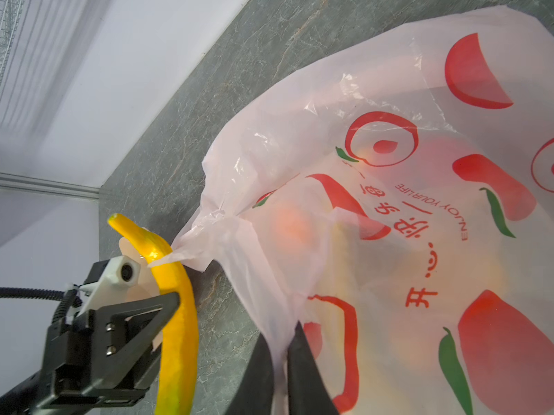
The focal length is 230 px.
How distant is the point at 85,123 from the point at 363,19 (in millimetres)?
678

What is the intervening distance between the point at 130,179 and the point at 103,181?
235mm

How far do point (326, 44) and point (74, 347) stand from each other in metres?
0.420

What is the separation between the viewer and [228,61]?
447 mm

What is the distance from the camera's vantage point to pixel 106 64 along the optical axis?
498 millimetres

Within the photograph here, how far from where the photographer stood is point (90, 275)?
279mm

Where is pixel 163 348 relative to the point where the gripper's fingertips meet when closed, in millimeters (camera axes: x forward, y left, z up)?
(129, 106, -76)

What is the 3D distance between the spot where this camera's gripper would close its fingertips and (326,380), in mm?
38

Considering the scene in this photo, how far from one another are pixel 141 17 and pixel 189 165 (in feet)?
0.907

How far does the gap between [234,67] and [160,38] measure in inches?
7.43

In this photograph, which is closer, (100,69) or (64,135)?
(100,69)

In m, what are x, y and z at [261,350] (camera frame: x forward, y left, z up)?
(0.078, 0.005, -0.044)

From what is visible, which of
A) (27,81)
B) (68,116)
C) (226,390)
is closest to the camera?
(226,390)

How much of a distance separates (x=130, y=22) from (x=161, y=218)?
1.204 ft

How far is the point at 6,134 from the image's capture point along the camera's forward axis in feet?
1.879

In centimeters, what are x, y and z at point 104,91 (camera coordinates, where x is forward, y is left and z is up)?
(54.4, 40.4, 25.4)

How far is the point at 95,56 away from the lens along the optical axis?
0.481m

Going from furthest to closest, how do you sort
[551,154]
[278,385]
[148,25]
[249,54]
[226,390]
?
1. [148,25]
2. [249,54]
3. [226,390]
4. [551,154]
5. [278,385]

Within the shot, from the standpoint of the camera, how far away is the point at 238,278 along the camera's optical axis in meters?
0.107

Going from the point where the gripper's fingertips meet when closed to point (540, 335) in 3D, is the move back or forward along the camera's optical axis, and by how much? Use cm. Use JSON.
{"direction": "forward", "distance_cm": 3.9}

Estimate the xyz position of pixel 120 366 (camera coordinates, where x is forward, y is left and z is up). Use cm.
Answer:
(20.0, 13.1, -12.4)

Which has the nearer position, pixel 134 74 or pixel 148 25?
pixel 148 25

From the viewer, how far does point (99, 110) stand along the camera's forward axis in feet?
1.908

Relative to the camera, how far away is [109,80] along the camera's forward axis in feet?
1.725

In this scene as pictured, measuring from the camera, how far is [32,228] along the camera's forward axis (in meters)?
0.691

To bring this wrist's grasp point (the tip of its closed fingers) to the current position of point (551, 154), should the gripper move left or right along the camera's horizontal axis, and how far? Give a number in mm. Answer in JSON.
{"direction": "right", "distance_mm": 213}

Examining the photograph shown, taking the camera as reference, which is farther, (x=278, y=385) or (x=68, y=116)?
(x=68, y=116)
